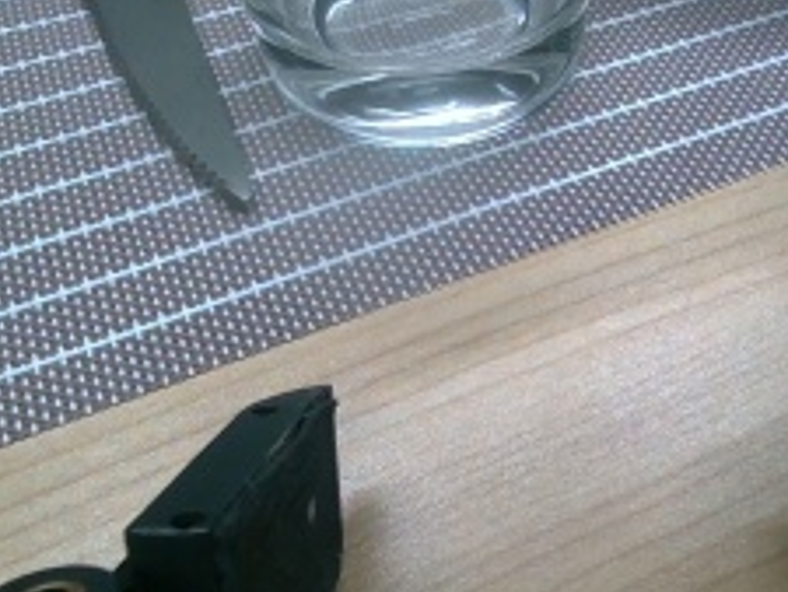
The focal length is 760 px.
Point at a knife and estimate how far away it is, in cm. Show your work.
Position in the image: (176, 71)
Opposite edges: (137, 101), (209, 65)
Apparent size = sqrt((209 - 137)**2 + (101 - 65)**2) = 80 px
Real size ~ 1.6 cm
Depth = focal length * real size / apparent size = 760 * 1.6 / 80 = 15.2 cm
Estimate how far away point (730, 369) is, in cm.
11.8
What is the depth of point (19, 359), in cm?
11.8
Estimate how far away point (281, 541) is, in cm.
7.7
